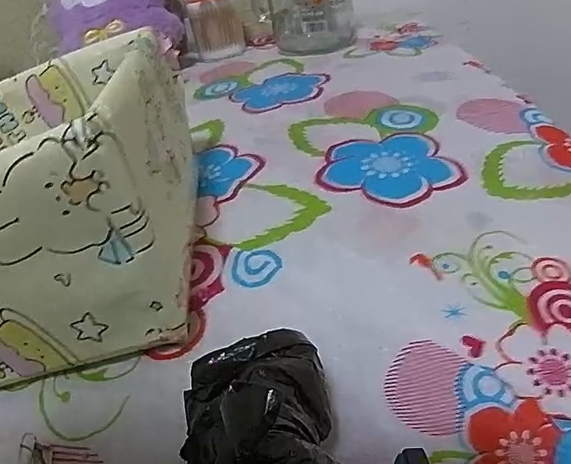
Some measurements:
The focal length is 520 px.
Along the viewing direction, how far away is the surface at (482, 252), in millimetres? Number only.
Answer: 207
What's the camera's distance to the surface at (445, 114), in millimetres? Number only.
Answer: 330
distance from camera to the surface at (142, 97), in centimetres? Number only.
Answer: 18.8
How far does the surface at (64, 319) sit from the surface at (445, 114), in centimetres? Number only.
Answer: 26.7
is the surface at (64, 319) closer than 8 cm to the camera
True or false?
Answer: false
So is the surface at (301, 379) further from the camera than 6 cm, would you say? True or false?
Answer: true
